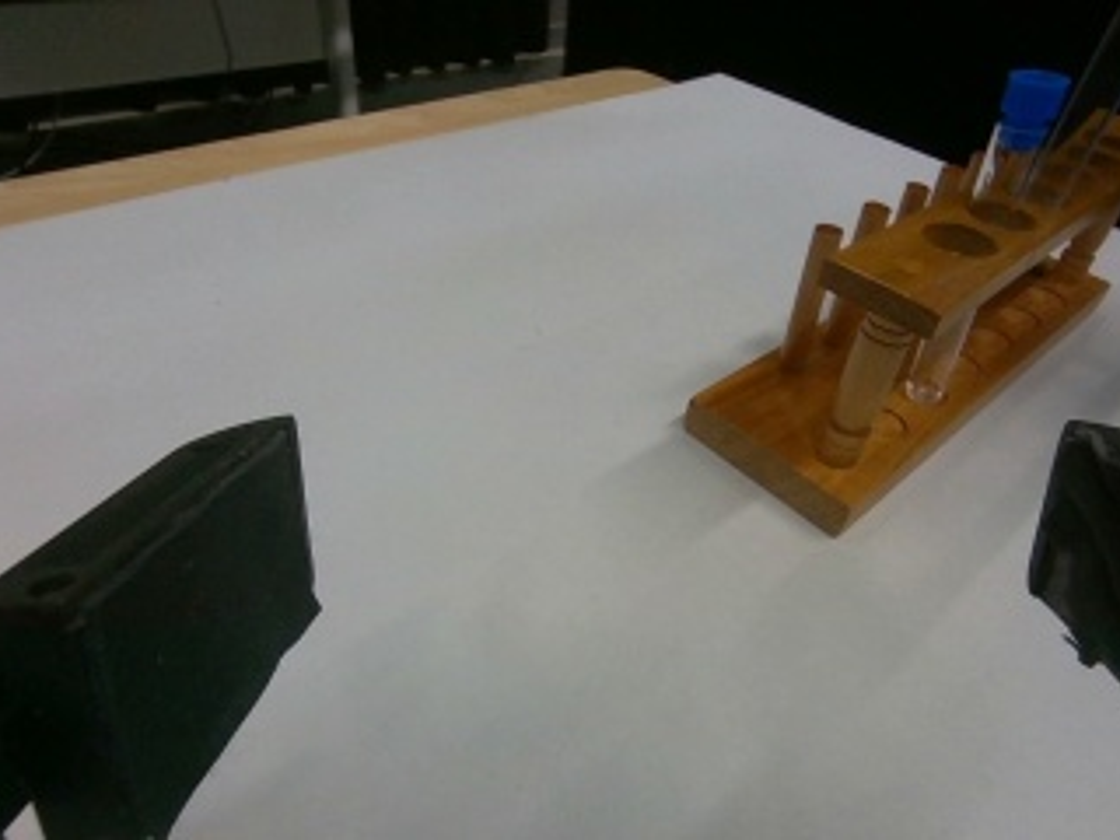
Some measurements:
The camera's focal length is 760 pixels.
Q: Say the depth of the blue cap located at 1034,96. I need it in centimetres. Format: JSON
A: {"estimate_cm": 21.7}
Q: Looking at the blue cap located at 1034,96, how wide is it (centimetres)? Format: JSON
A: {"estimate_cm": 1.6}
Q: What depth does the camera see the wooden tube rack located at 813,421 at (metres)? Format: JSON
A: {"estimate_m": 0.263}
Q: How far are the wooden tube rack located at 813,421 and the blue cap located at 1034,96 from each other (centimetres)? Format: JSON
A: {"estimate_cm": 11.6}
